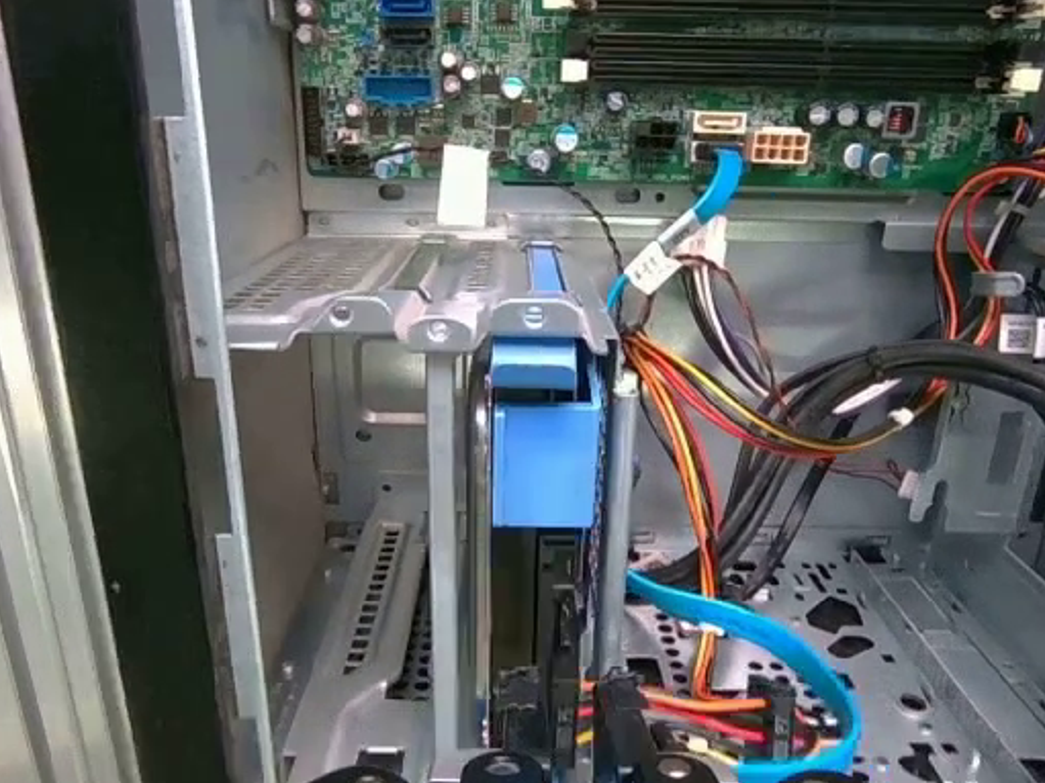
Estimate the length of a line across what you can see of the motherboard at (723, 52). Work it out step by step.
Real size ≈ 24.0 cm
Edge pixels: (293, 52), (1043, 52)
Apparent size = 1043 - 293 = 750 px
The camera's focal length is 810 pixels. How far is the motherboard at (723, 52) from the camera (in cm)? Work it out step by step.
Distance = focal length * real size / apparent size = 810 * 24.0 / 750 = 25.9 cm
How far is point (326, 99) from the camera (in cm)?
27.4
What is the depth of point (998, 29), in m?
0.262
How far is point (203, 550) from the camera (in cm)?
15.8
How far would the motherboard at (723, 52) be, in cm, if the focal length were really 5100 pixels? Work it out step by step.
Distance = focal length * real size / apparent size = 5100 * 24.0 / 750 = 163.2 cm
